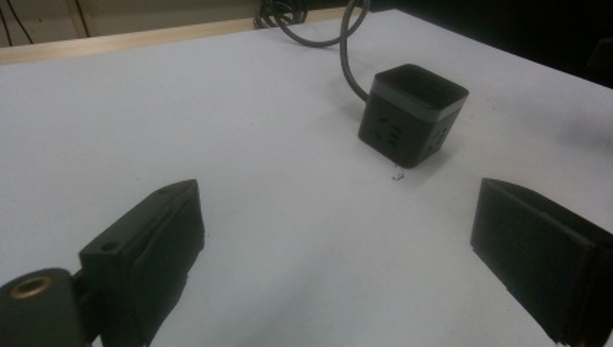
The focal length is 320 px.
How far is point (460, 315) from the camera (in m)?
0.169
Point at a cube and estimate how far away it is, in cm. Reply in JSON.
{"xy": [412, 116], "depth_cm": 22.7}
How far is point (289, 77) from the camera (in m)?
0.344
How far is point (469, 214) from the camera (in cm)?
22.7
